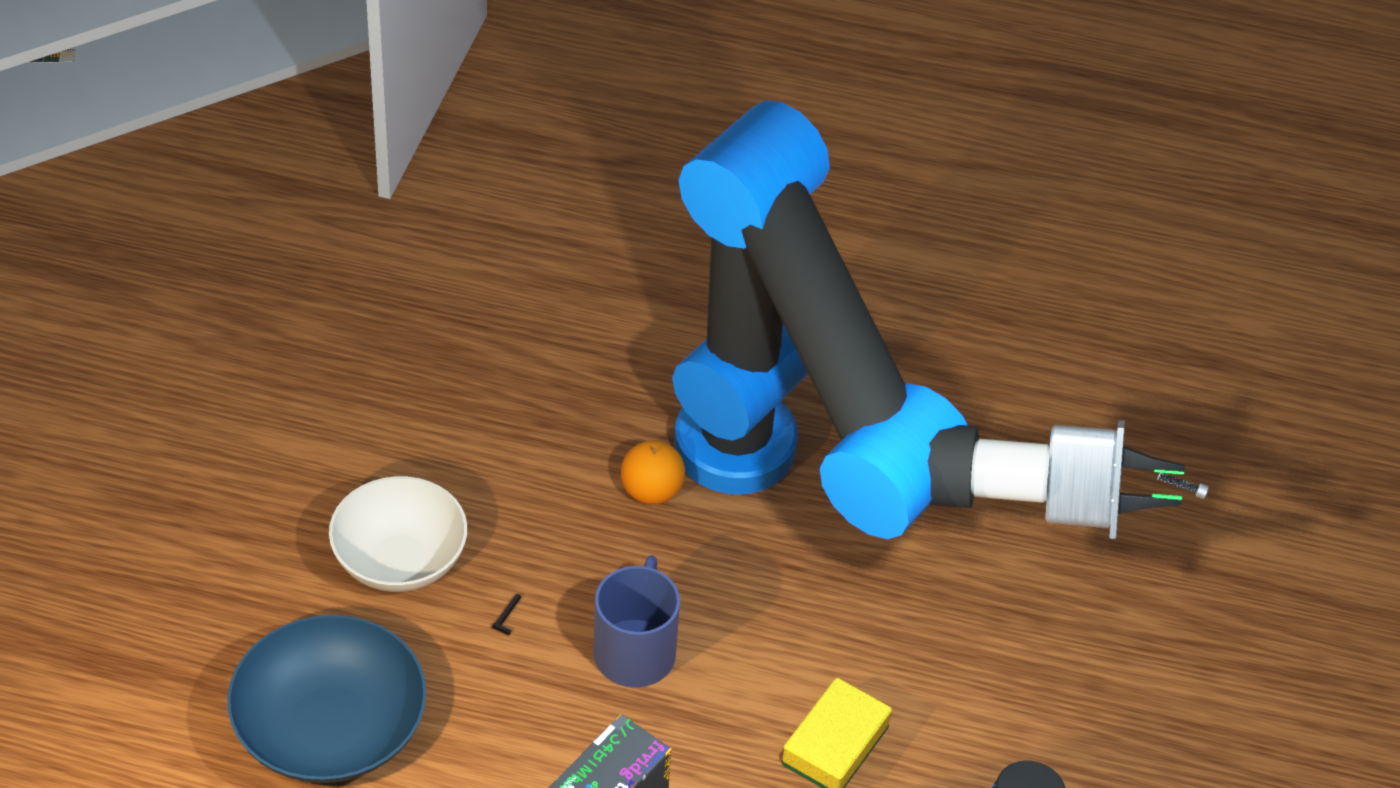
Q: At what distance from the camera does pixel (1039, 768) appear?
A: 2.35 m.
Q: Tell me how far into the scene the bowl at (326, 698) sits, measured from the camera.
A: 2.50 m.
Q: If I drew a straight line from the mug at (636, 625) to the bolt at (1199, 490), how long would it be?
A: 0.59 m.
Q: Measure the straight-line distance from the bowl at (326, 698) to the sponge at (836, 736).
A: 0.49 m.
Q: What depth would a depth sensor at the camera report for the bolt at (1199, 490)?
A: 2.30 m.
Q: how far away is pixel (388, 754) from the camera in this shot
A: 2.44 m.
